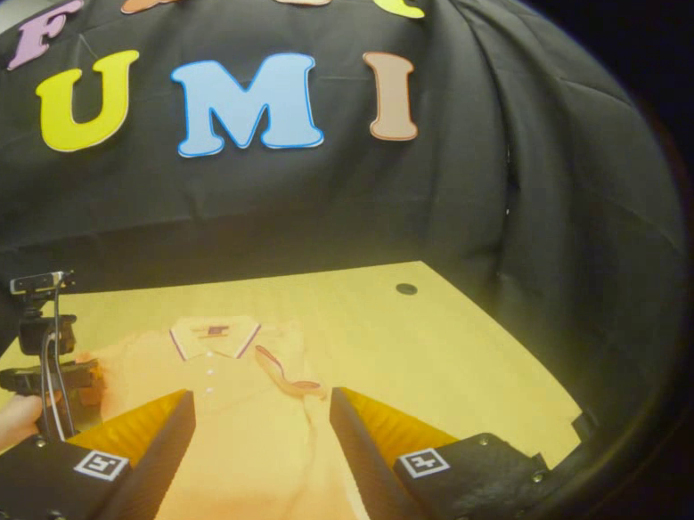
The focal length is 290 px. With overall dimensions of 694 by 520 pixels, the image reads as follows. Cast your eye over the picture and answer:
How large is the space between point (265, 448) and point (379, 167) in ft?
2.356

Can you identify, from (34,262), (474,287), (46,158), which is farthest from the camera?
(474,287)

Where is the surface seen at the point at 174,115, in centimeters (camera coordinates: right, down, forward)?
(-36.3, -39.5, 48.6)

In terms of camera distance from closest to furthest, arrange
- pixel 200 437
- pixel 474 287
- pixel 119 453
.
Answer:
pixel 119 453 → pixel 200 437 → pixel 474 287

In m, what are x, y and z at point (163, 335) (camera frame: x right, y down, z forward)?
(-0.342, 0.166, 0.442)

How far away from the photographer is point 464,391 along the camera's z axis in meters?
0.412

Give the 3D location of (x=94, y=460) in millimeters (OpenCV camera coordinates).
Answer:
(-71, 73, 39)

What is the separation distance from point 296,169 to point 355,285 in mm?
352

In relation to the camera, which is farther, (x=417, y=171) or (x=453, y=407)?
(x=417, y=171)

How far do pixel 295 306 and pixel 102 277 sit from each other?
21.46 inches

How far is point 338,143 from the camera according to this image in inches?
25.62

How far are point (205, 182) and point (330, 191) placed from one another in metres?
0.305

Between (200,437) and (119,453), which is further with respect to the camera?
(200,437)

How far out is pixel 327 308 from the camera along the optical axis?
611 mm

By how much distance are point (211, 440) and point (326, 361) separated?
241 mm

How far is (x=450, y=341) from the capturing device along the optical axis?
531 mm

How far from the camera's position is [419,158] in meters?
0.730

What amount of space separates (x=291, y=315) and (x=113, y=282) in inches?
20.23

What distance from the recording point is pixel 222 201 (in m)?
0.614

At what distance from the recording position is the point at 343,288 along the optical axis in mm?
698

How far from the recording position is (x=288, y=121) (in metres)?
0.589

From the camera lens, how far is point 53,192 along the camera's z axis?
0.415 metres
